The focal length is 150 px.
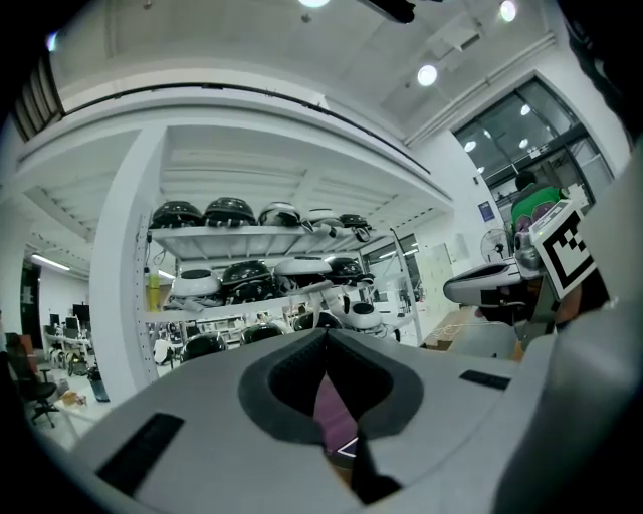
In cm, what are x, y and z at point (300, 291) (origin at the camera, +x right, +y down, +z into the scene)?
(-12.4, 20.8, 82.8)

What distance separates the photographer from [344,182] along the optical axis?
83.82 inches

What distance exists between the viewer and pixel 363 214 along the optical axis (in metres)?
3.363

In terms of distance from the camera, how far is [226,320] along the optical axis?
14.122 feet

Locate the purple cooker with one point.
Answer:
[329,408]

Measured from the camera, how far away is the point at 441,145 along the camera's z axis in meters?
3.121

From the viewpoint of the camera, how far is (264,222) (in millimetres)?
942

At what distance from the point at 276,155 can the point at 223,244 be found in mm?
916

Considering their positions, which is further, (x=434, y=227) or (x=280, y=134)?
(x=434, y=227)

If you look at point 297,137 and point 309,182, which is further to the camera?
point 309,182

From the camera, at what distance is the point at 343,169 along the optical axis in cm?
155.9

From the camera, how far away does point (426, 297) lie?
3.644 metres

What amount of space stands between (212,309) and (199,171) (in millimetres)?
1607

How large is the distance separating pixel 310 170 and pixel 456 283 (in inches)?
76.30

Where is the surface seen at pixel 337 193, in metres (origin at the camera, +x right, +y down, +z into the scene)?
(0.229, -1.008, 2.386)

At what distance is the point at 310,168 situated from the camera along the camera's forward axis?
1.714 meters

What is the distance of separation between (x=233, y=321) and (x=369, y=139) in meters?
5.832

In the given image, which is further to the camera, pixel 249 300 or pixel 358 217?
pixel 358 217
